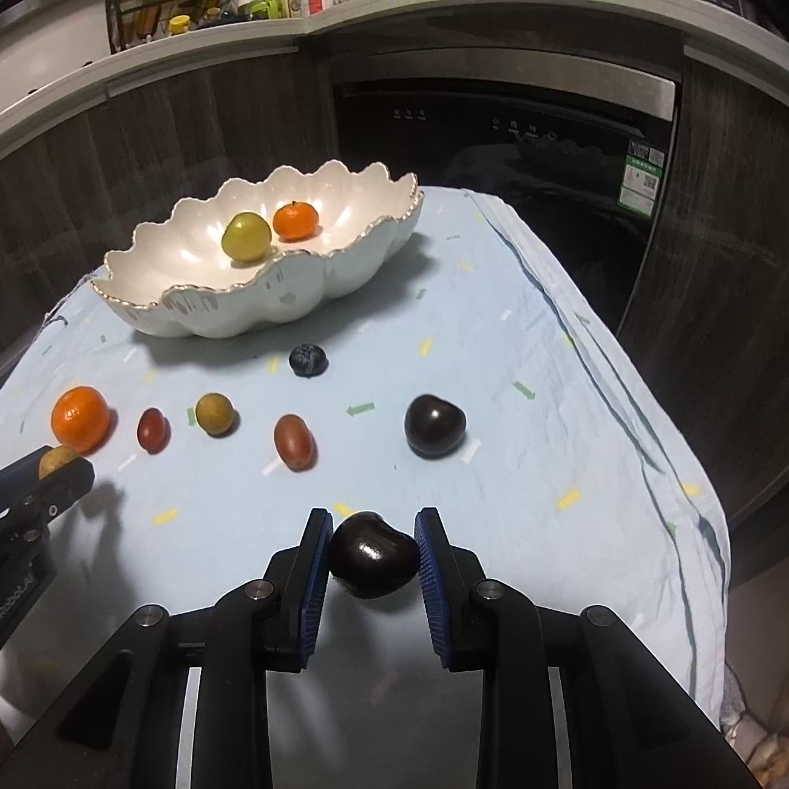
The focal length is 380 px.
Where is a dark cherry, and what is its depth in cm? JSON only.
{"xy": [372, 560], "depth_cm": 10.4}
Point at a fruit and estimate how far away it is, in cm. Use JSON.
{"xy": [247, 233], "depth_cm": 29.3}
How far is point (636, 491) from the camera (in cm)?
14.4
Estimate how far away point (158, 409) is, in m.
0.22
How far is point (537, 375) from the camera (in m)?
0.20
